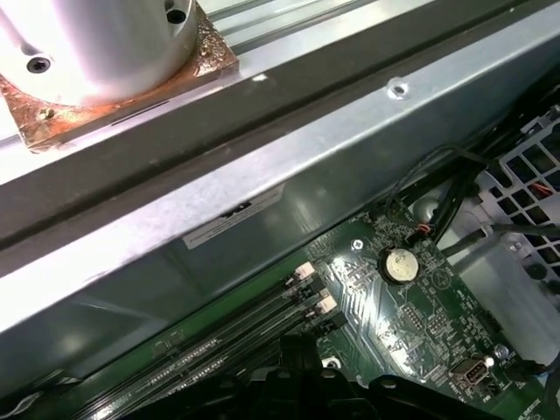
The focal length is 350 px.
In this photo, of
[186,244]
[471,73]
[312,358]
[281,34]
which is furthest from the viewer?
[281,34]

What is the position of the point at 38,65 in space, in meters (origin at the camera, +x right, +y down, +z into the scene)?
(-0.152, -0.094, 0.217)

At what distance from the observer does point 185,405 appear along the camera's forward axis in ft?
0.28

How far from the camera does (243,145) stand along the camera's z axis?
5.4cm

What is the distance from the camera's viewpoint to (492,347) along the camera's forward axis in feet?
0.65

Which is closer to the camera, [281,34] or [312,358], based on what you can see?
[312,358]

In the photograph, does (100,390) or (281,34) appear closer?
(100,390)

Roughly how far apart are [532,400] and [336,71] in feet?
0.73

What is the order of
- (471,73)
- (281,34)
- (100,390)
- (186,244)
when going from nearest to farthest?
(471,73) → (186,244) → (100,390) → (281,34)

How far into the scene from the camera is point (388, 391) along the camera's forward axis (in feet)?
0.31

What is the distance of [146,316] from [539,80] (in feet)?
0.78

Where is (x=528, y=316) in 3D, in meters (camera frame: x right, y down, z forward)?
(0.160, 0.066, 0.220)

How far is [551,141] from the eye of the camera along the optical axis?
0.19 m

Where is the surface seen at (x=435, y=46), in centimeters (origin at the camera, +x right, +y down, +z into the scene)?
(3.0, -3.2, 6.7)

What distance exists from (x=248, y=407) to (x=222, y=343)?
0.09m

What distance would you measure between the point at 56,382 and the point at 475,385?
215mm

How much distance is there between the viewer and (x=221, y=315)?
185mm

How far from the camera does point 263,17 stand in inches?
11.50

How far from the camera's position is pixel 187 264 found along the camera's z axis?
0.349ft

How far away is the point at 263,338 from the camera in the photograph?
0.603 feet

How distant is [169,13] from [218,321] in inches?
8.18

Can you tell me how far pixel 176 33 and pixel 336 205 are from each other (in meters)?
0.17

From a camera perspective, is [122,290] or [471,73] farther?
[122,290]
